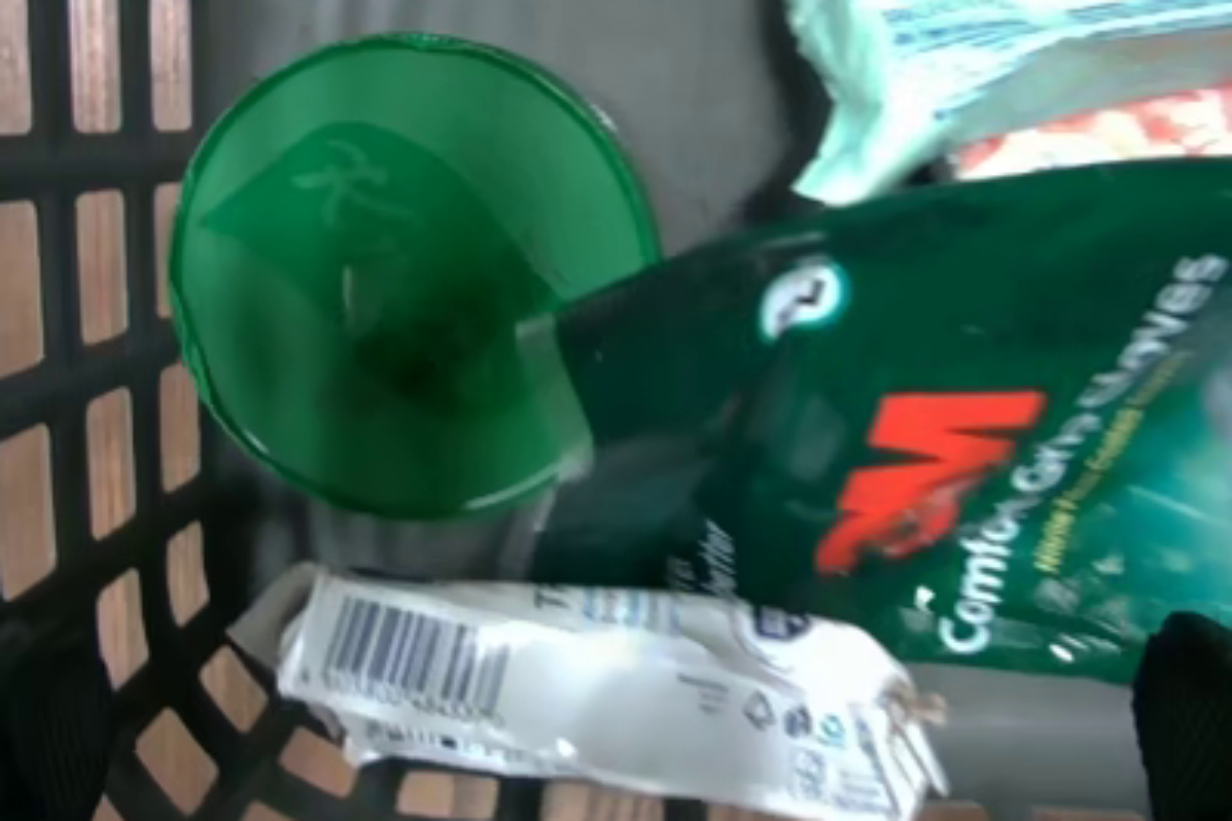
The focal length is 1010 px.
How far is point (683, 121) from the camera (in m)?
0.204
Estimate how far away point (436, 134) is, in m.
0.126
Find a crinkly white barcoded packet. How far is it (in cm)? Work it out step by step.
Position in the image: (600, 683)
Endpoints: (279, 645), (931, 735)
Size in pixels = √((931 − 279)² + (735 − 645)²) = 658 px
Physical size ≈ 11.0 cm
Depth = focal length × physical size ÷ size in pixels = 1010 × 11.0 ÷ 658 = 16.9 cm
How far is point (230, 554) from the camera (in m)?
0.215
